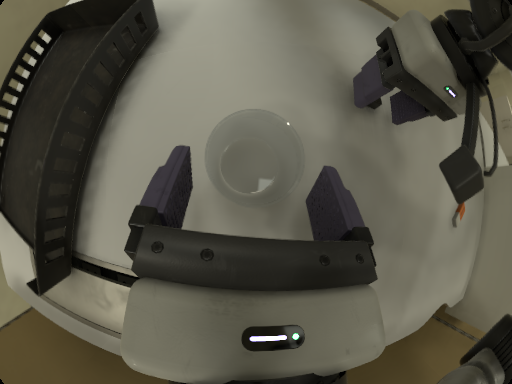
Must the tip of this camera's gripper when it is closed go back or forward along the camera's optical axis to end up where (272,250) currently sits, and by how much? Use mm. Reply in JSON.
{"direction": "back", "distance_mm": 65}

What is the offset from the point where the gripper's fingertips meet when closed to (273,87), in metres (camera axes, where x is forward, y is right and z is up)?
(0.048, 0.019, 0.098)

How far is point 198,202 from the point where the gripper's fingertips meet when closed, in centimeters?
6.8

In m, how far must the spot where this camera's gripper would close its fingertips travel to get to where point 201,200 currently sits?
0.065

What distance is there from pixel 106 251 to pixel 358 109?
33.1cm

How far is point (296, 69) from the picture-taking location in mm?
182

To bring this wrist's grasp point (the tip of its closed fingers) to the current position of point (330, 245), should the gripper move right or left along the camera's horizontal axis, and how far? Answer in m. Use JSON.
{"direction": "right", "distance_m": 0.031}

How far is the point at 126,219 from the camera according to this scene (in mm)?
158

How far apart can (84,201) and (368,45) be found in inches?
17.35

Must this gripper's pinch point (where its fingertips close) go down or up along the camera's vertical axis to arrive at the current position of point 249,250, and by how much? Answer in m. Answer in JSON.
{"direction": "down", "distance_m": 0.031}

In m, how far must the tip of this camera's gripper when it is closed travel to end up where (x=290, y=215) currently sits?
0.069

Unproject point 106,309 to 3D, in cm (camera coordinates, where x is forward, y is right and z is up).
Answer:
(15.0, -18.2, -14.3)

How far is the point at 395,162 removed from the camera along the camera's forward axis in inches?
7.96

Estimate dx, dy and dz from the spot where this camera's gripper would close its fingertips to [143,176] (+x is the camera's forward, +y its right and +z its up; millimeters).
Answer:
(30, -107, 4)

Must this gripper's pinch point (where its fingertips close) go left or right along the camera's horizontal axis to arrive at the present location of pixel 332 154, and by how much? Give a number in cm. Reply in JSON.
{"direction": "right", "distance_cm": 8.1}

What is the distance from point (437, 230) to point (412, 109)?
23.0 cm

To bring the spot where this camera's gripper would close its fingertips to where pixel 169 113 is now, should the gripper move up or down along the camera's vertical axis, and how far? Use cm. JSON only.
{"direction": "up", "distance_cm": 6.6}

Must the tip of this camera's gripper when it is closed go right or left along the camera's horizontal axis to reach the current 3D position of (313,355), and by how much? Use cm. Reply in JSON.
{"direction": "right", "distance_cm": 1.8}

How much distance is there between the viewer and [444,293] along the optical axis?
0.239 m

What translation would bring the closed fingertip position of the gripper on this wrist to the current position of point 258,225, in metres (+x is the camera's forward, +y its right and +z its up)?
(0.046, 0.003, -0.042)
